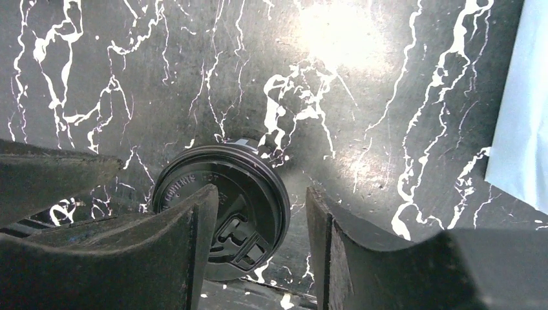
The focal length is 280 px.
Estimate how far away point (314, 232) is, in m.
0.110
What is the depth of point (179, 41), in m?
0.241
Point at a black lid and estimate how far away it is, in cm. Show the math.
Position in the image: (223, 165)
Opposite edges: (186, 150), (268, 258)
Span in pixels = sqrt((268 - 186)^2 + (258 - 150)^2) = 136 px
Physical span ≈ 8.3 cm
Depth = focal length * physical span / span in pixels = 280 * 8.3 / 136 = 17.1 cm
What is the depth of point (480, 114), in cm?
23.6
